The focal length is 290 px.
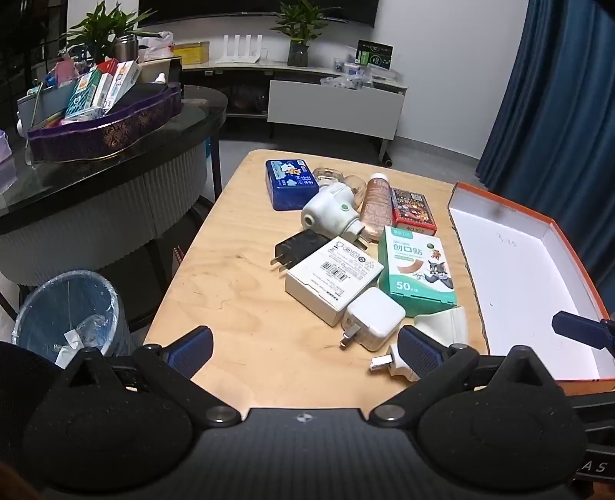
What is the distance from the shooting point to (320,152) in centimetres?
141.5

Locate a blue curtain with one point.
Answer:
[557,115]

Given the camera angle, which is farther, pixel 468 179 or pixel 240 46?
pixel 468 179

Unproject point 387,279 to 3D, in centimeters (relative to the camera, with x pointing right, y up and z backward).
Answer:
(7.3, -1.4, -25.2)

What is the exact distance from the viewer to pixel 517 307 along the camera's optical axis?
10.95 inches

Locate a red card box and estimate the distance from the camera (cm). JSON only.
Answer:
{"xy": [413, 211], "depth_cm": 36.0}

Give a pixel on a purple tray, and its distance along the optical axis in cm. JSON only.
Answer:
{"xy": [103, 131], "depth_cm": 28.5}

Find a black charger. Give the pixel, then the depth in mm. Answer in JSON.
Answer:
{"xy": [298, 250], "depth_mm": 275}

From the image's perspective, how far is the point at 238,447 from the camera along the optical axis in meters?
0.047

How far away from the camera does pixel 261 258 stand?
11.44 inches

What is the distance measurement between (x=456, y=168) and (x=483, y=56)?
789 mm

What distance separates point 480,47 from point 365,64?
0.753m

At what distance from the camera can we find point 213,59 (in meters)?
1.291

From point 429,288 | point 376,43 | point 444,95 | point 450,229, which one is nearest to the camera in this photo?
point 429,288

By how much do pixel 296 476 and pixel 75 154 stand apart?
1.508 ft

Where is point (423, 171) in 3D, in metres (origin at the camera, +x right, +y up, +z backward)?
(0.659, 0.515, -1.469)

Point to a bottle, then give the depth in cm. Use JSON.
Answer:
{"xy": [377, 205], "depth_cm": 35.2}

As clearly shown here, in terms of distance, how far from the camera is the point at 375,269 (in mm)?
261

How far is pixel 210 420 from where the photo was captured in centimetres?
5.6

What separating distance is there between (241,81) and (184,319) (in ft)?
4.455

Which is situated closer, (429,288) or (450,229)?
(429,288)

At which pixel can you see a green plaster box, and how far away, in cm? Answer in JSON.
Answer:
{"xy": [417, 269], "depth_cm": 26.1}

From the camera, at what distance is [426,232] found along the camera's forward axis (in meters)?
0.347
